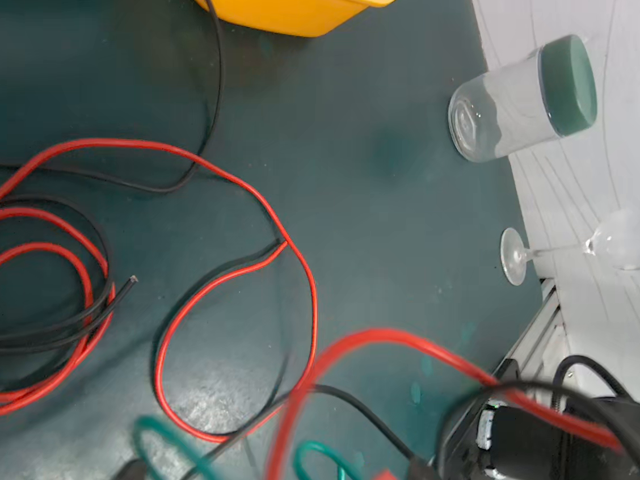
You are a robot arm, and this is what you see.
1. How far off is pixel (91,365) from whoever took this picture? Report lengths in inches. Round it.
6 inches
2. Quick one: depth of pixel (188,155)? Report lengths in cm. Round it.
20 centimeters
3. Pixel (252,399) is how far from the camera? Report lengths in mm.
219 millimeters
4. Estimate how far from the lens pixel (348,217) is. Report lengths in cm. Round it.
31 centimeters
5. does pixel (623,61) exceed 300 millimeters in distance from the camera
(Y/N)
Y
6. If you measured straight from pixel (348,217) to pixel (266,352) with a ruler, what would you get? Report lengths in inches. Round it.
5 inches
